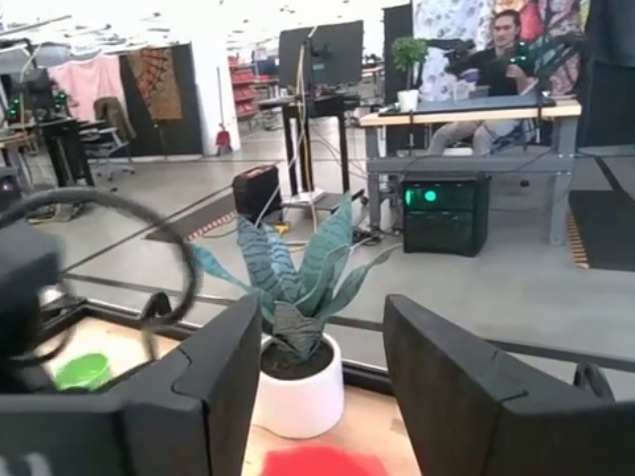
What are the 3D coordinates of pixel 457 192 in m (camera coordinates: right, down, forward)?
(0.967, -0.318, 3.050)

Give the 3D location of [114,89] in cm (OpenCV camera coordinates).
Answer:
(-261.0, -191.1, 524.4)

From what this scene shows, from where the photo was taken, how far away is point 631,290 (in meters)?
2.472

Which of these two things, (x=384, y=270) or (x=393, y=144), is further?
(x=393, y=144)

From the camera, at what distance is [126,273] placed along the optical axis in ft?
10.064

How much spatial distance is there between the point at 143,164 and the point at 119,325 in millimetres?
5826

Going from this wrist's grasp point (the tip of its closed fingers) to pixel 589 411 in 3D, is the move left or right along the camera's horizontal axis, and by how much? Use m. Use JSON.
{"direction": "right", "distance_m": 0.028}

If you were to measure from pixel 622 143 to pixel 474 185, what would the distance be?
2.814m

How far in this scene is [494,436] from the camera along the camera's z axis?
64 mm

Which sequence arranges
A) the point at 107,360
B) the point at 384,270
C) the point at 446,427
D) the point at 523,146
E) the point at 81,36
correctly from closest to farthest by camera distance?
the point at 446,427 → the point at 107,360 → the point at 384,270 → the point at 523,146 → the point at 81,36

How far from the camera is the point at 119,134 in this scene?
17.647 feet

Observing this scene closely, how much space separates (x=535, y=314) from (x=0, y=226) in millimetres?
2503

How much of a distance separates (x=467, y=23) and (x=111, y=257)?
3.847 m

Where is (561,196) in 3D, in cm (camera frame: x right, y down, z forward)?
(175.0, -30.0, 318.8)

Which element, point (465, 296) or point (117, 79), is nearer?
point (465, 296)

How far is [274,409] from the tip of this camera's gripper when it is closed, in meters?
0.356

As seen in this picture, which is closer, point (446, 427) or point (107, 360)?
point (446, 427)

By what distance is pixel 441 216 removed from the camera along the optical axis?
3144 millimetres

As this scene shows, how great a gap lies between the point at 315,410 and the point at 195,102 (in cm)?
568.7

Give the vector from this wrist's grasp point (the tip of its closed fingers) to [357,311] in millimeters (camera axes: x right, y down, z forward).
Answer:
(222, 400, 2334)

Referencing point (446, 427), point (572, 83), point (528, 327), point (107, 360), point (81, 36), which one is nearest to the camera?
point (446, 427)

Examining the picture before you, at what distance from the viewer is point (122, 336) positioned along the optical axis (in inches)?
26.16

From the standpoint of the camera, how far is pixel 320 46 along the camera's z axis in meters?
3.335

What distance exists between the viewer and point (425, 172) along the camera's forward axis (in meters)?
3.223

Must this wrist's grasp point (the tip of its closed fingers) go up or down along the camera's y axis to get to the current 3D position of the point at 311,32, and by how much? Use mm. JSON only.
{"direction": "up", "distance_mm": 1630}

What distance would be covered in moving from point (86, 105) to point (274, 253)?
222.43 inches

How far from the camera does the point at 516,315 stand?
2.305m
